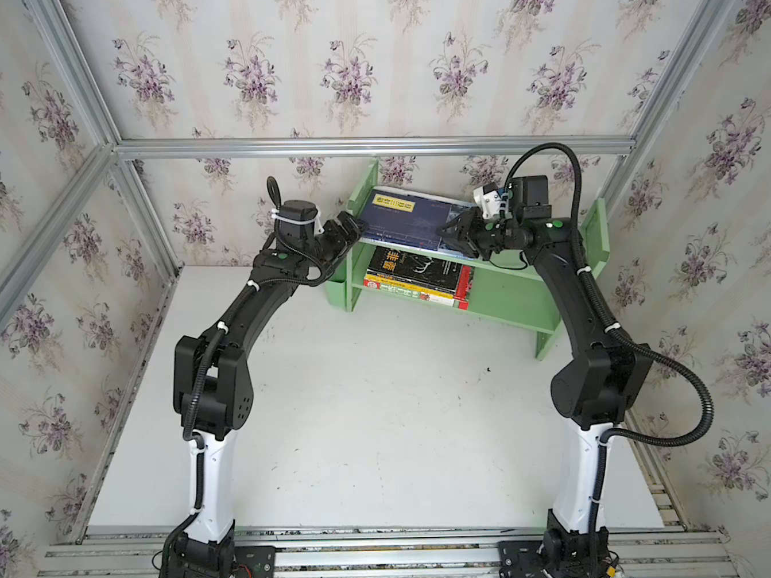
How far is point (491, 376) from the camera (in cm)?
101.6
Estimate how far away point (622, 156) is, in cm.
101.1
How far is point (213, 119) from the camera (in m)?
0.992
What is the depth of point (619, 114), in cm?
96.0
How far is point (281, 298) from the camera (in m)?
0.679
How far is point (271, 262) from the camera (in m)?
0.705
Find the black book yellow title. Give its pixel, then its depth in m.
(402, 265), 0.996 m
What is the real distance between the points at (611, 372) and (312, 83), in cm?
82.2
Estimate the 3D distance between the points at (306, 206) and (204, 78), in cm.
44.4
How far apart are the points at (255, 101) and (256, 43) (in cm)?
11.8
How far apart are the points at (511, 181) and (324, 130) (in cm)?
49.1
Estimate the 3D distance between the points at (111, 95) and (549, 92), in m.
0.981
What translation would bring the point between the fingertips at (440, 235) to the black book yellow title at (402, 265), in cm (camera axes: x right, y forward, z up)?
-7.0, 11.1, -5.3
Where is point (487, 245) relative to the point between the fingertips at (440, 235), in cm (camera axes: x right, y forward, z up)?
7.0, -9.5, -3.7
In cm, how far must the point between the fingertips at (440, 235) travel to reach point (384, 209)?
14.6
